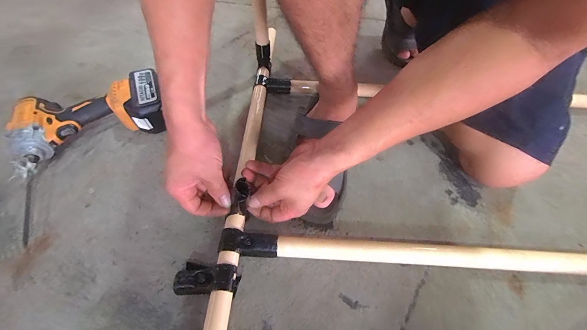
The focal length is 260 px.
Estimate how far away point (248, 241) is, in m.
0.357
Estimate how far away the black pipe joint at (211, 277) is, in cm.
34.9
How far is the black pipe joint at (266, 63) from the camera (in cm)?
55.6
